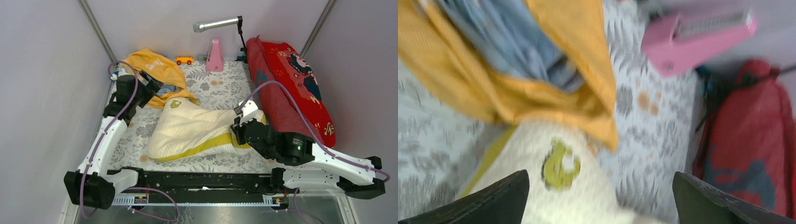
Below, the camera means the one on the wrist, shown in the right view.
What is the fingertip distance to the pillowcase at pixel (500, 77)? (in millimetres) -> 219 millimetres
